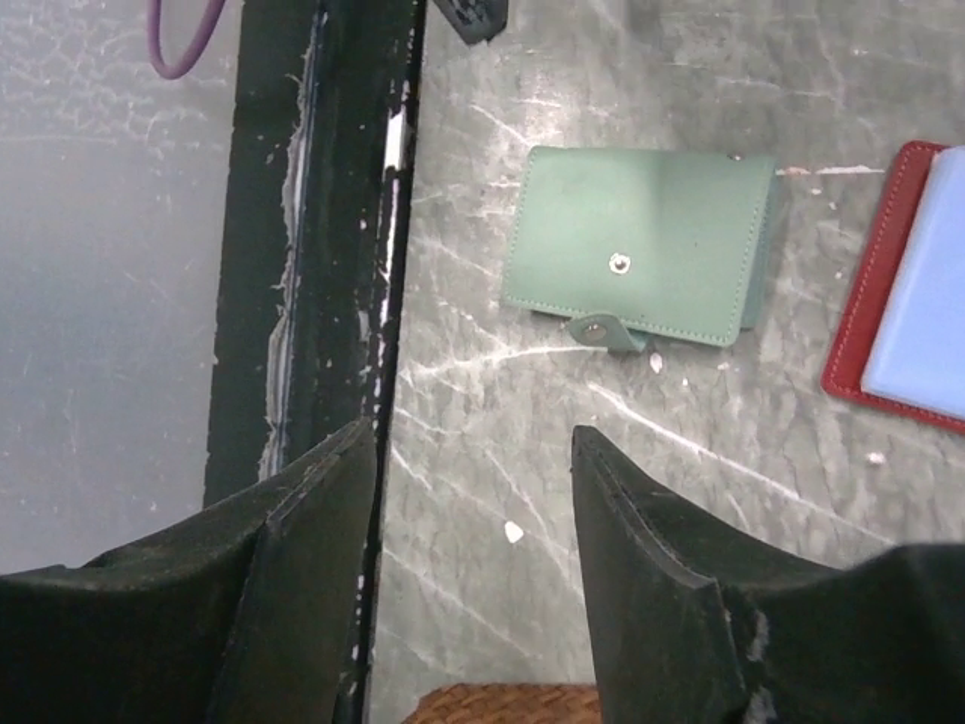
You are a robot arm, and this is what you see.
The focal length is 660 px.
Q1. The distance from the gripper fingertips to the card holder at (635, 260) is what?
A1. 156 millimetres

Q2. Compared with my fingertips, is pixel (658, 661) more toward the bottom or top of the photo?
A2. bottom

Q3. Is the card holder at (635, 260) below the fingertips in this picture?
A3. no

